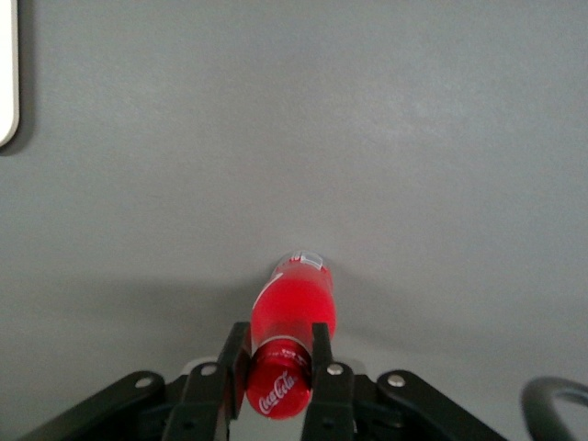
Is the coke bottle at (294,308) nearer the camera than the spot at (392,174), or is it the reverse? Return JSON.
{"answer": "coke bottle at (294,308)"}

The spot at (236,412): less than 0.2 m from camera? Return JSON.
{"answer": true}

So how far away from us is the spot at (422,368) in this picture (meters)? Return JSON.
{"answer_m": 0.322}

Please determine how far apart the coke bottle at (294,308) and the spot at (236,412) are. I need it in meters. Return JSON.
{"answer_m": 0.067}

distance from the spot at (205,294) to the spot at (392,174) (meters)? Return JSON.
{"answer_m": 0.200}

